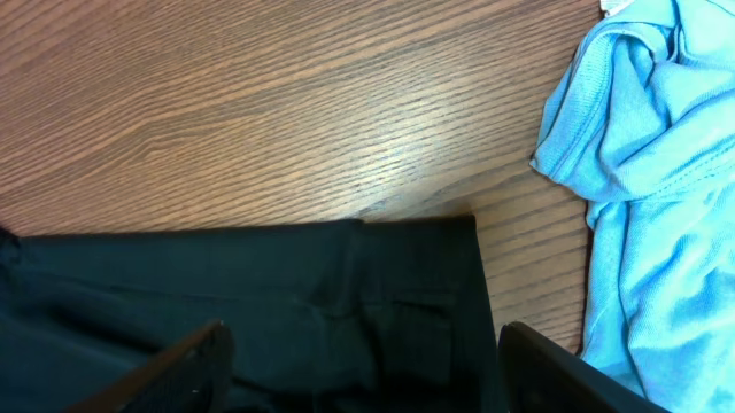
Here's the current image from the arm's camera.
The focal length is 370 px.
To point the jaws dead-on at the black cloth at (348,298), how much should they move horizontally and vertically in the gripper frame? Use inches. Go 0.4 inches left and 3.5 inches down.
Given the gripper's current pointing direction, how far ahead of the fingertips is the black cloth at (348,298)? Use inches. Still 5.0 inches.
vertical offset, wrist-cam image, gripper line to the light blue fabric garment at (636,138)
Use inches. I'd say 1.1 inches up.
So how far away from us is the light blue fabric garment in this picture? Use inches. Depth: 6.9 inches.
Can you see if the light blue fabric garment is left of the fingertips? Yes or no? no
